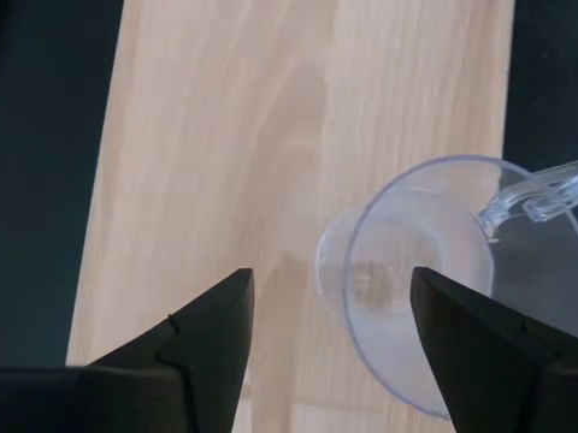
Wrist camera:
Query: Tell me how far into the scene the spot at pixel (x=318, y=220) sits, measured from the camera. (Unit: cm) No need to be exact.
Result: 18
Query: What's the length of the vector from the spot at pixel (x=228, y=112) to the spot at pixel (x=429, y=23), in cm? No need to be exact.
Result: 11
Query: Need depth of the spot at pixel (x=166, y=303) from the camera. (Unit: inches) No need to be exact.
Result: 7
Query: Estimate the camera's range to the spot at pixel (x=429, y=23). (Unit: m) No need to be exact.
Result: 0.19
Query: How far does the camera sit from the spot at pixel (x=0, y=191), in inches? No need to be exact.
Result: 9
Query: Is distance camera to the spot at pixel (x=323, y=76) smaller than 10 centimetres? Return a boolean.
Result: False
